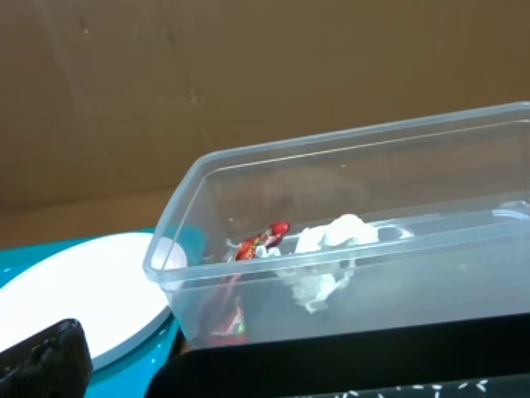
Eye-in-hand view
**Sideways adjustment for the pale round plate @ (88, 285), in cm?**
left by 21.6 centimeters

**In the direction the fingers point, how far is the pale round plate ahead of the jaws, in cm?**
29.1 centimeters

